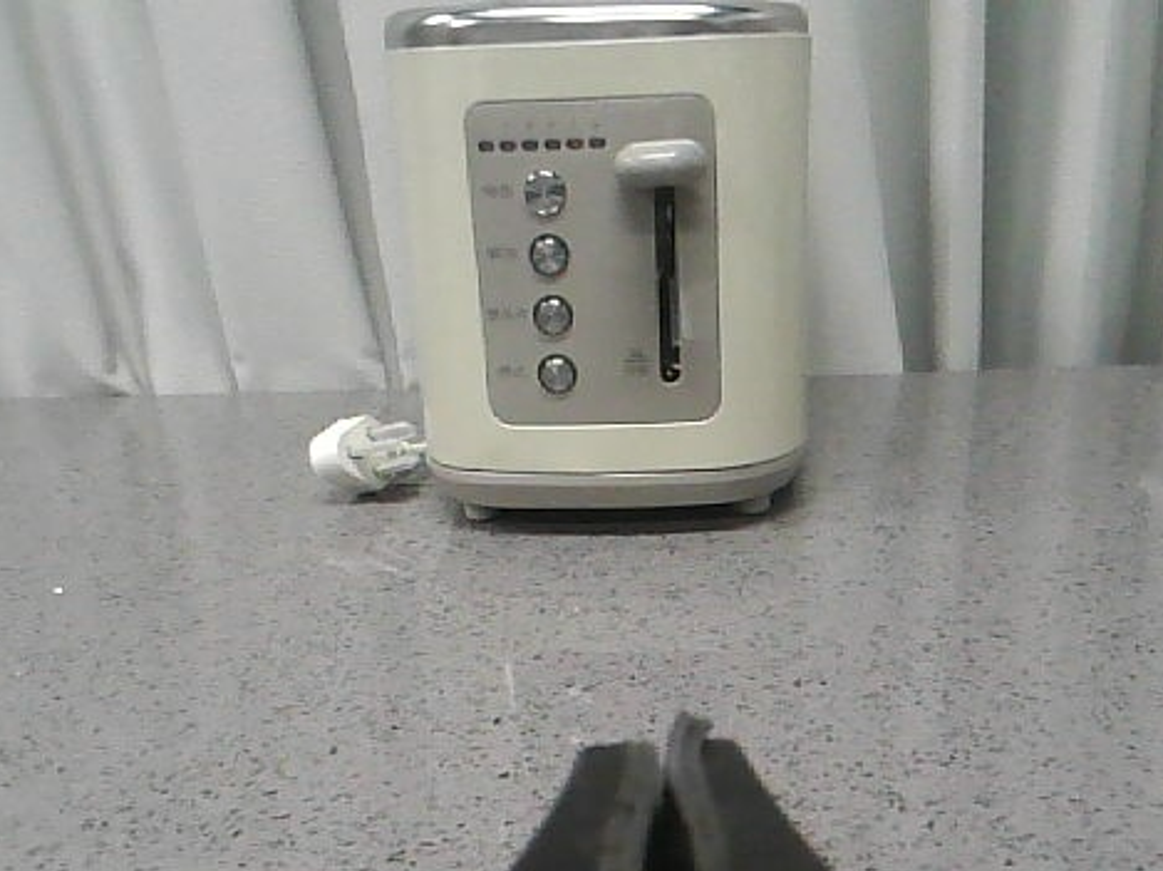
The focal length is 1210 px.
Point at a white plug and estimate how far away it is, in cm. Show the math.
Position in the image: (360, 452)
Opposite edges: (368, 415), (368, 492)
Size in the image = 492 - 415 = 77 px
Real size ~ 3.2 cm
Depth = focal length * real size / size in the image = 1210 * 3.2 / 77 = 50.3 cm
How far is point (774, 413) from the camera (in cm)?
44.4
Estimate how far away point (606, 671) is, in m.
0.354
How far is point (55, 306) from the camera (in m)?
0.689
